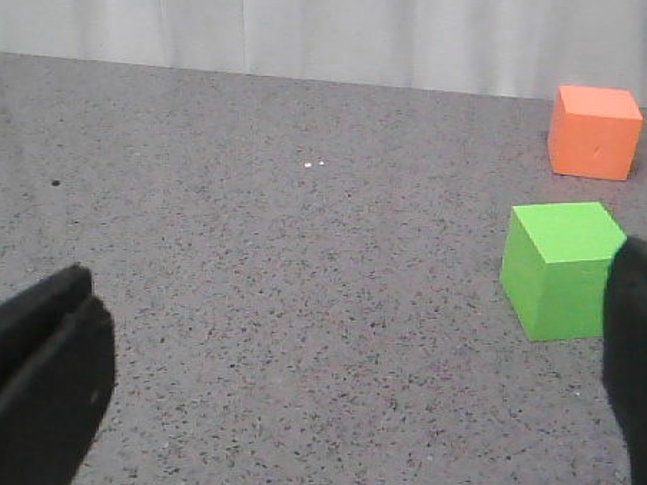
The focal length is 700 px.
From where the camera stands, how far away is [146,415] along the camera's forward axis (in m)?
0.394

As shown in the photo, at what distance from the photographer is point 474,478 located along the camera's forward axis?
1.183ft

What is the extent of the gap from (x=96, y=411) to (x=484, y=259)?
0.427 meters

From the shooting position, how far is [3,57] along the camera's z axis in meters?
0.784

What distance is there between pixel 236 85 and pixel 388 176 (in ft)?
0.773

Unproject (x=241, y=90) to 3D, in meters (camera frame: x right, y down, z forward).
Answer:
(-0.086, -0.157, 0.725)

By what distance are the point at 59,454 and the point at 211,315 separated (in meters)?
0.369

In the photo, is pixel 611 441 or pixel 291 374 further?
pixel 291 374

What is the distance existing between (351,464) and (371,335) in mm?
92

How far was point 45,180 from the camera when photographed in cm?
58.2

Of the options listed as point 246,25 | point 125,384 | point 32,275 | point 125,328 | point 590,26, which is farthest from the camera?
point 246,25

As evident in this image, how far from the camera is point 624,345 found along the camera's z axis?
0.095 m

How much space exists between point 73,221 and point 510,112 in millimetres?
421

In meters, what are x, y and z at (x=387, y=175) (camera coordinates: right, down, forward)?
(0.054, -0.057, 0.593)

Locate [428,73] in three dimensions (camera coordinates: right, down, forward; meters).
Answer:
(0.112, -0.180, 0.731)

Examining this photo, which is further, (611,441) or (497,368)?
(497,368)

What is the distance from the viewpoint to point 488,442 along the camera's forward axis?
37.6 centimetres

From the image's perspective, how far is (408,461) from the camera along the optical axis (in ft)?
1.209

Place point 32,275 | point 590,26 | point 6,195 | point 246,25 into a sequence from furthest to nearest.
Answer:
point 246,25, point 590,26, point 6,195, point 32,275

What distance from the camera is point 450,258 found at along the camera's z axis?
0.502 meters

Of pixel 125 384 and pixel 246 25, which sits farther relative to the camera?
pixel 246 25

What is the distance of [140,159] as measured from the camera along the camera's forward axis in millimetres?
611

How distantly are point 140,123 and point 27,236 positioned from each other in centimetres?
18.1
